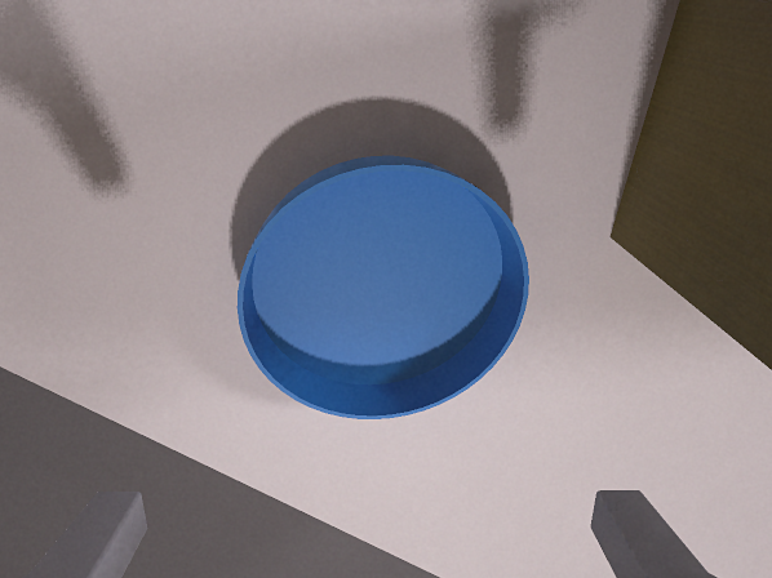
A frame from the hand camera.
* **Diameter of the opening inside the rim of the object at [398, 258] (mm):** 79 millimetres
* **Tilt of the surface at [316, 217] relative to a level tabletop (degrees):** 0°
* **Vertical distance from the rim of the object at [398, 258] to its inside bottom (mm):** 13 millimetres
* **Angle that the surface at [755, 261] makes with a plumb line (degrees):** 0°
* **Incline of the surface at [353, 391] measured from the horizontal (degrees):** 80°
